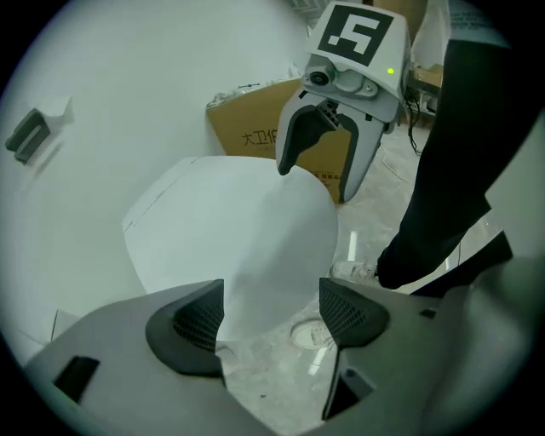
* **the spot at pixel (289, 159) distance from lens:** 16 cm
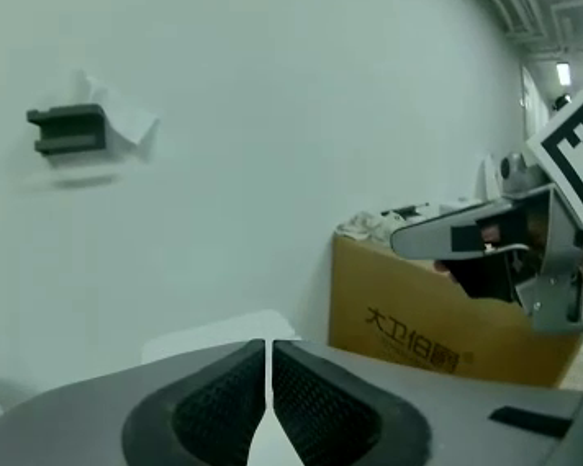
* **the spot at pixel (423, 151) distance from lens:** 117 cm
